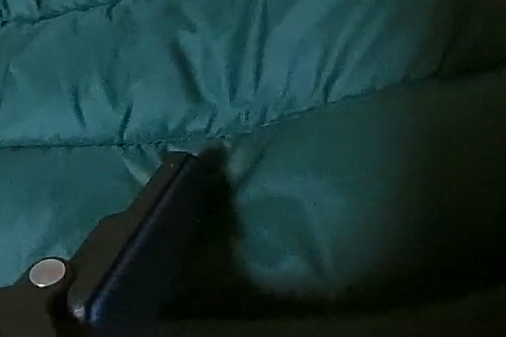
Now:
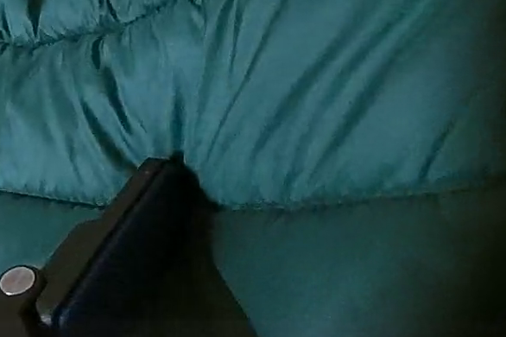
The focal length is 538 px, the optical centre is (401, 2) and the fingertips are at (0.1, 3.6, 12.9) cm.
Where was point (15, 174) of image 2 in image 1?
[13, 128]
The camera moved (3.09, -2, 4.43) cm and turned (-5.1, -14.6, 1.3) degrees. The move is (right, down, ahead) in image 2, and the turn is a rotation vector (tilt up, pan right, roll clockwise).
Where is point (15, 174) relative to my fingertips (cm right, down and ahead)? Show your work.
Same point in image 1: (13, 128)
Lens distortion: too large to triangulate
Depth: about 12.2 cm
Right of the camera: about -11.4 cm
Down from the camera: about 5.1 cm
From the fingertips = (right, down, depth) - fingertips = (-11.4, 5.1, 12.2) - (0.1, 3.6, 12.9) = (-11.5, 1.5, -0.7) cm
Is that point where the fingertips would close? no
